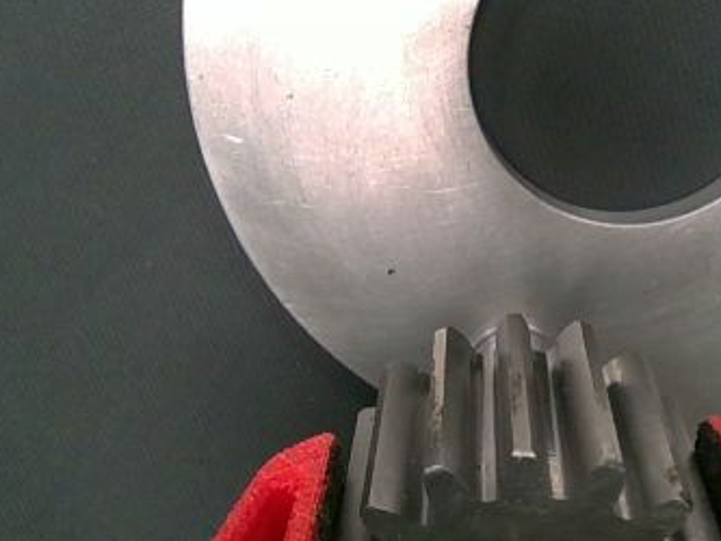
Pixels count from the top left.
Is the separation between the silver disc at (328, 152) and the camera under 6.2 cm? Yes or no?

no

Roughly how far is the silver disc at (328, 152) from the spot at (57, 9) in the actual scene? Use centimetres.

4.8

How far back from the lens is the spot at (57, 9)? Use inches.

5.3

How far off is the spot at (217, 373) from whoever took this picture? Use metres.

0.154

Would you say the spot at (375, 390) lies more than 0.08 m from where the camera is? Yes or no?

yes

